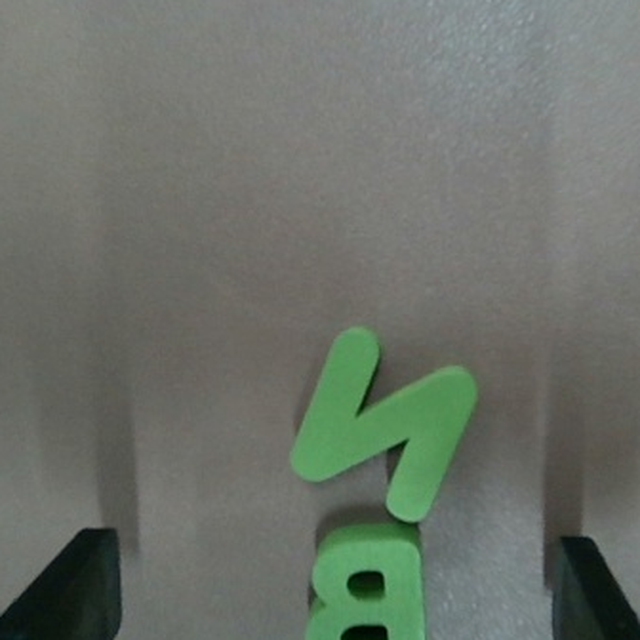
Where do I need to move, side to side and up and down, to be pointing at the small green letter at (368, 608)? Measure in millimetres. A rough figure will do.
Go 7 mm right and 0 mm down.
